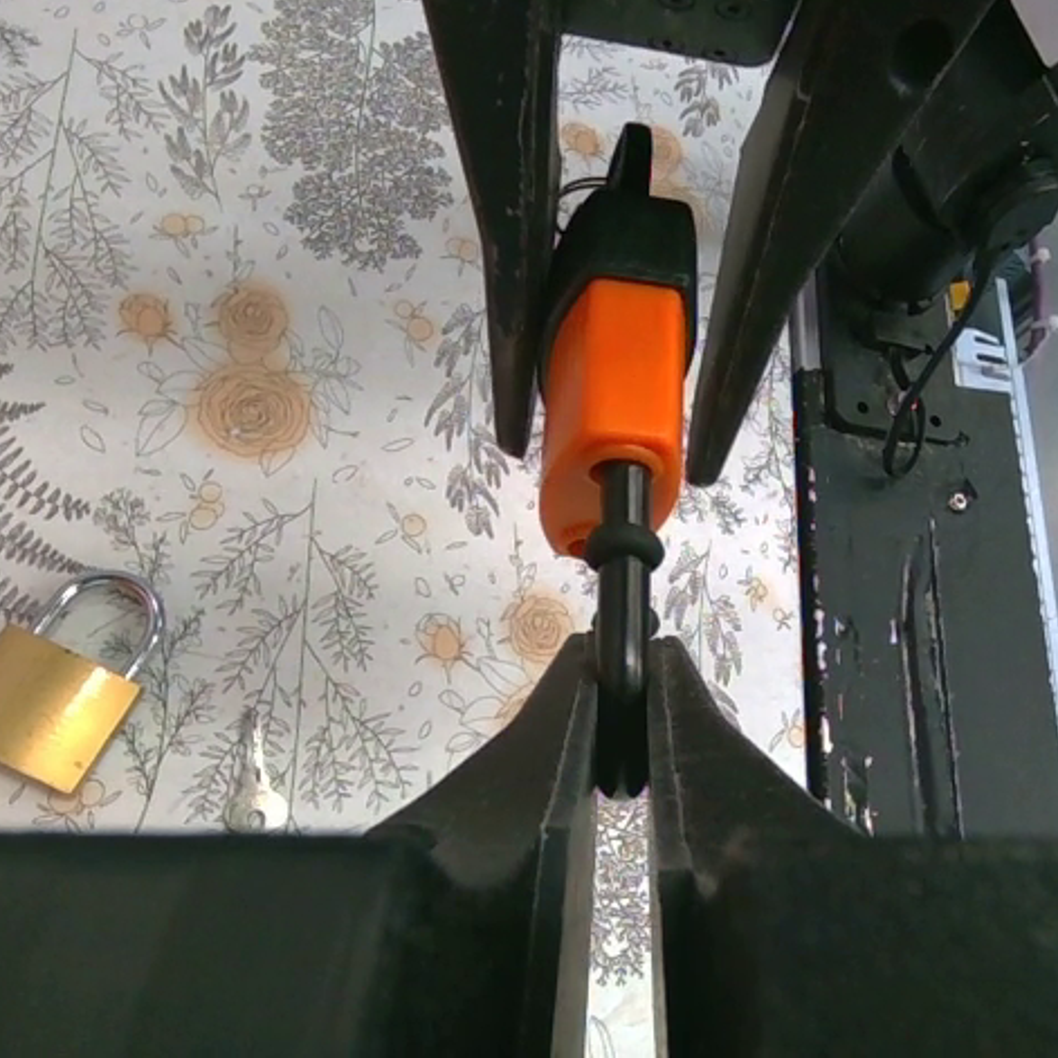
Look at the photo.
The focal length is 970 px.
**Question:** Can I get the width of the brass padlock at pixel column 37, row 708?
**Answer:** ~4.6 centimeters

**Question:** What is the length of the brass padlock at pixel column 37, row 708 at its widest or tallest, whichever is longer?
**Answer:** ~7.1 centimeters

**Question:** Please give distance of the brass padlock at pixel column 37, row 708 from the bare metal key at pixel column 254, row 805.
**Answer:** ~7.5 centimeters

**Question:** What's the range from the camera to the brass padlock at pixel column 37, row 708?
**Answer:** ~30.3 centimeters

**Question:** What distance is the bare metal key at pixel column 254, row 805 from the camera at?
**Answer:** ~32.9 centimeters

